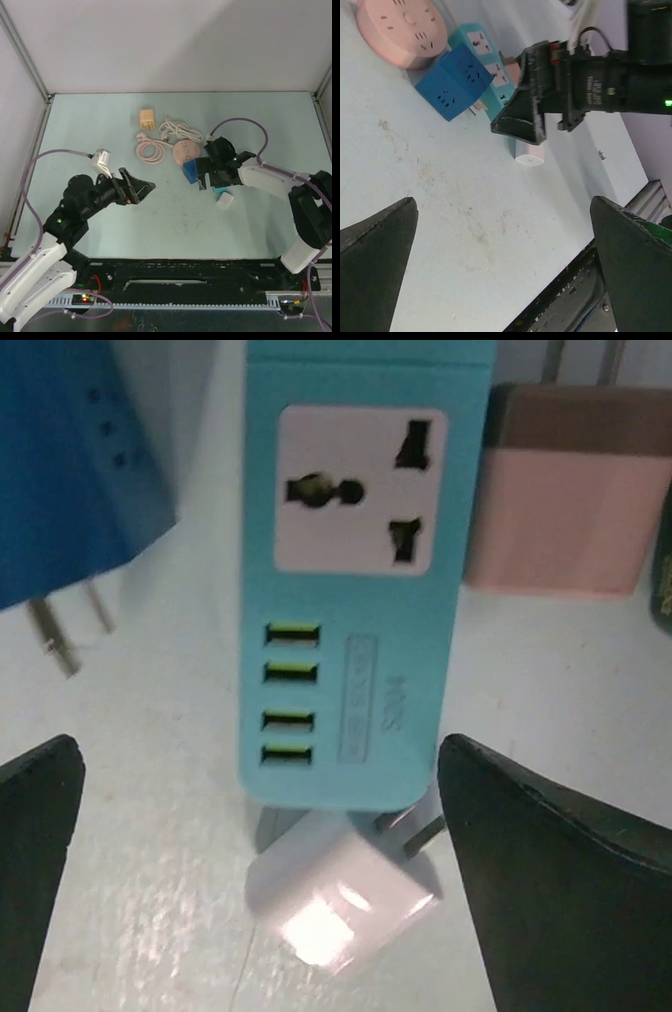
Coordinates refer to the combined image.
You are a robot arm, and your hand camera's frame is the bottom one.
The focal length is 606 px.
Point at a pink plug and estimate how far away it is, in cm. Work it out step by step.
Location: (564, 508)
Opposite edges: (483, 456), (670, 482)
Apparent size = √((670 − 483)² + (482 − 456)²) = 189 px
Real size ≈ 4.1 cm
Distance = focal length × real size / apparent size = 606 × 4.1 / 189 = 13.1 cm
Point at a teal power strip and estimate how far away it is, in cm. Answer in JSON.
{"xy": [354, 578], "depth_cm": 13.3}
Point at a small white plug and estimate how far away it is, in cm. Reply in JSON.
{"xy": [340, 893], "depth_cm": 16.9}
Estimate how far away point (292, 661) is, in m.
0.14
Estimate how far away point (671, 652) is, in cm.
16.7
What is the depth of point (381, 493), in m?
0.13
